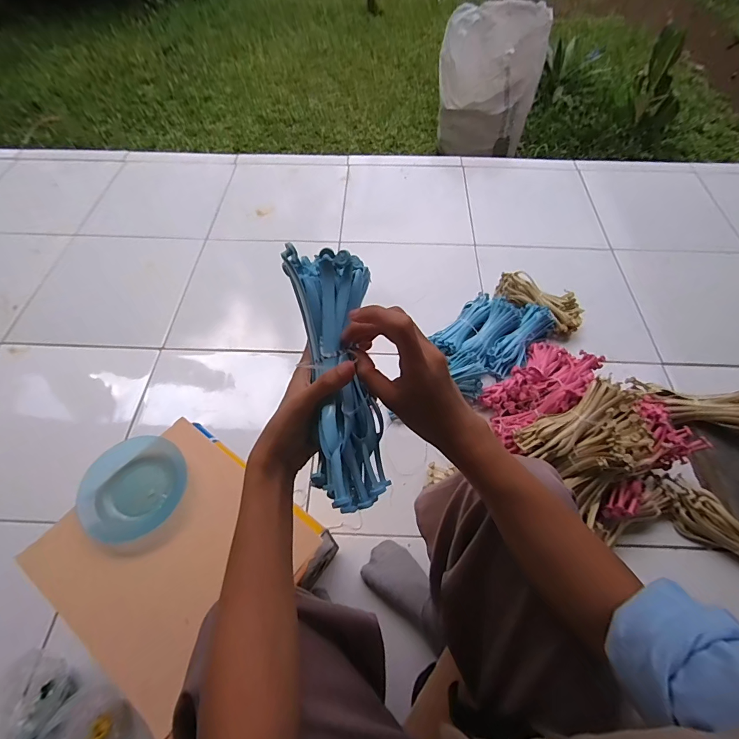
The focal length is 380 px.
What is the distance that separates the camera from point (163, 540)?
0.468 metres

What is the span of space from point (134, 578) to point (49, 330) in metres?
0.803

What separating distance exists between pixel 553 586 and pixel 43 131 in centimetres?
243.4

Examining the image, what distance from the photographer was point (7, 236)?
107.2 centimetres

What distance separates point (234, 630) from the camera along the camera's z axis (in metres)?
0.243

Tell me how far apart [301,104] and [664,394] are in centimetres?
199.7

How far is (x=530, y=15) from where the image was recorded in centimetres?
124.5

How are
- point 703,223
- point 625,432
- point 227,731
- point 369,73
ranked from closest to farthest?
point 227,731, point 625,432, point 703,223, point 369,73

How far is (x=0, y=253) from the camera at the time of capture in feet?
3.444

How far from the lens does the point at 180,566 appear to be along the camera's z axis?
1.513ft

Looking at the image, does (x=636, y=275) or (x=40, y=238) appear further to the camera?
(x=636, y=275)

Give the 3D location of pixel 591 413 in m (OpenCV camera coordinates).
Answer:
(0.368, 0.073, 0.628)

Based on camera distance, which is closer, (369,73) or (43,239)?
(43,239)

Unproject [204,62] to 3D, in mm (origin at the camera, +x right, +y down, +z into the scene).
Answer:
(-905, -1680, 2074)

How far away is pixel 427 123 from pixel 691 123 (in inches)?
49.45

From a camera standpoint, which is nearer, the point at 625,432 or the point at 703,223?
the point at 625,432

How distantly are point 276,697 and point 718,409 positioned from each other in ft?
2.816

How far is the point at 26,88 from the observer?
182.0cm

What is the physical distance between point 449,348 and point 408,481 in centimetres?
29.6

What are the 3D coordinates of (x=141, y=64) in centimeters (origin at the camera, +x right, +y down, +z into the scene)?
(-121.0, -162.3, 201.3)

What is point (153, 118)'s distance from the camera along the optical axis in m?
1.787

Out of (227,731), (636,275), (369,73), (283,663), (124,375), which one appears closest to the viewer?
(227,731)

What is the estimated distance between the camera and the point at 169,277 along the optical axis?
3.601ft
